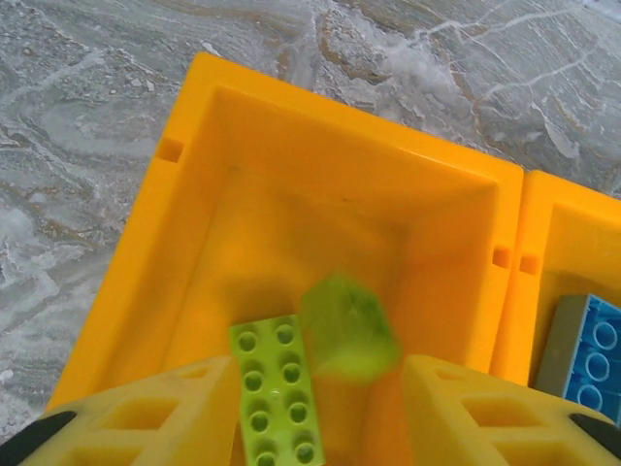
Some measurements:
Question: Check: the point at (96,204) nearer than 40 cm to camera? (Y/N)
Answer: Y

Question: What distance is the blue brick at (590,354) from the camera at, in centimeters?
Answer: 18.2 cm

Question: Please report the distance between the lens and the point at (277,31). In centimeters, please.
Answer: 21.5 cm

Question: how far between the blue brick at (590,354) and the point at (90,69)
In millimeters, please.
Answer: 287 mm

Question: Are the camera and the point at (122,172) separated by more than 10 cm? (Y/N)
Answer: Y

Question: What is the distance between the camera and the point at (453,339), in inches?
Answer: 5.0 in

